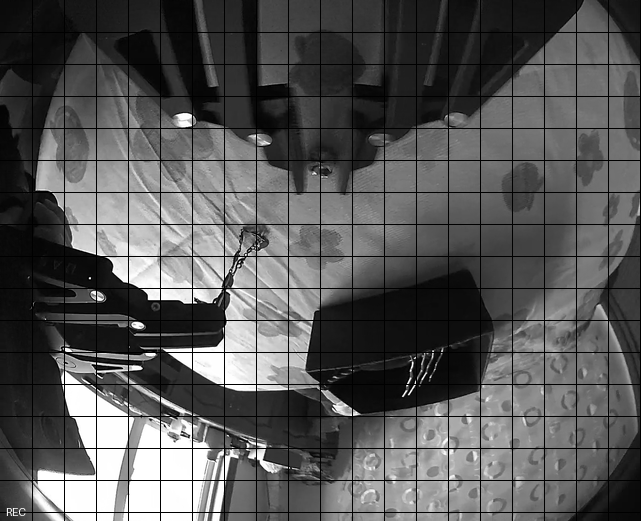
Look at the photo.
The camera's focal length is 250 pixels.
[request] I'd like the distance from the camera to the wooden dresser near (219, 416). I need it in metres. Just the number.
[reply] 1.058
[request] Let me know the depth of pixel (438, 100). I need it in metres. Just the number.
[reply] 0.061
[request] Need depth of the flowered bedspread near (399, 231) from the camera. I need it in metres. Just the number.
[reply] 0.145
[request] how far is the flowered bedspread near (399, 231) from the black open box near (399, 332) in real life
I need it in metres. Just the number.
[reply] 0.063
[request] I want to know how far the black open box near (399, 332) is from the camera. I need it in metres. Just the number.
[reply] 0.144
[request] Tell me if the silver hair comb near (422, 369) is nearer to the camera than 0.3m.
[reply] yes
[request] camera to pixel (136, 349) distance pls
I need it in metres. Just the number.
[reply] 0.107
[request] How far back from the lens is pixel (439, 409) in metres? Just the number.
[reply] 1.420
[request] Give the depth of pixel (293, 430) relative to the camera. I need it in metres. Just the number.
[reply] 1.400
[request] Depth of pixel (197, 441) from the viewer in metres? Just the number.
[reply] 1.045
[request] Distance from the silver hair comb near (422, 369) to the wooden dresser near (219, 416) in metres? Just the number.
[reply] 1.379
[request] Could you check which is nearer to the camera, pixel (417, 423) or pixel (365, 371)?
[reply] pixel (365, 371)
